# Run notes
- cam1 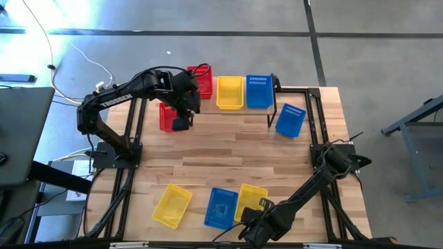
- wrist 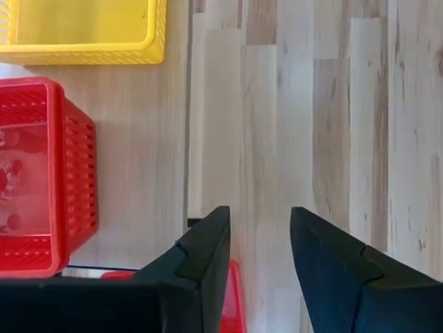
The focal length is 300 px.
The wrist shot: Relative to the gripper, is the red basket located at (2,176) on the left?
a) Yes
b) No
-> a) Yes
